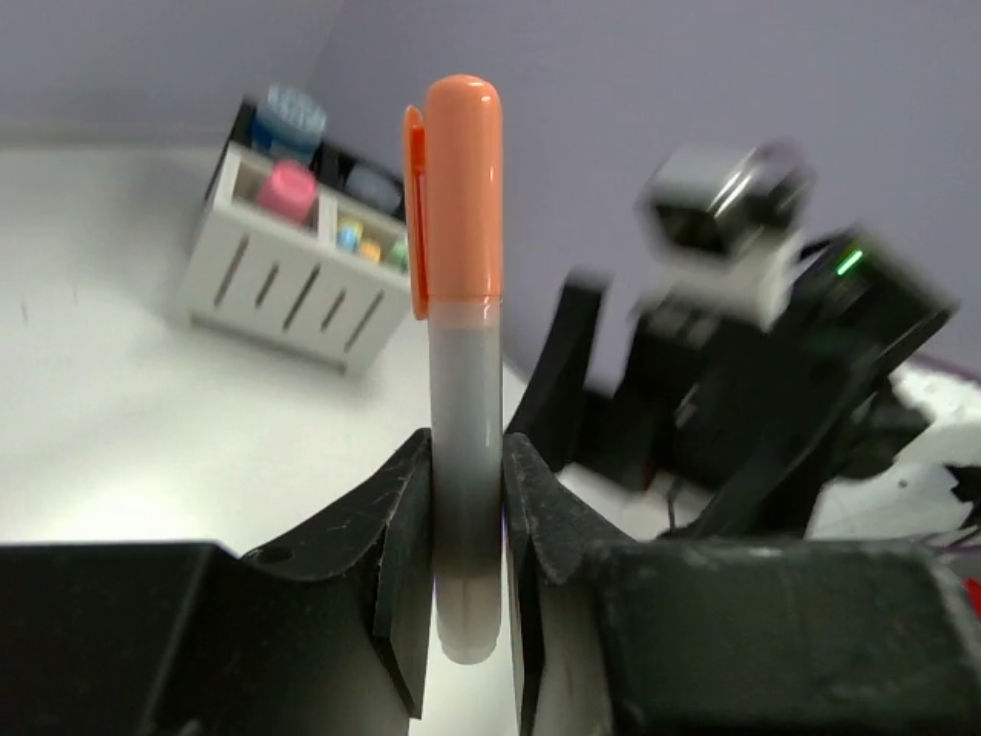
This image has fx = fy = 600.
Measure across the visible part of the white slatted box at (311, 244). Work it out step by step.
Actual span ≈ 15.3 cm
Opposite edges: (278, 343), (329, 191)
Apparent span = √((329 - 278)² + (343 - 191)²) = 160 px
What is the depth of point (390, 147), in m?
0.856
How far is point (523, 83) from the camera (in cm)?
75.1
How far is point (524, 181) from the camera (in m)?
0.794
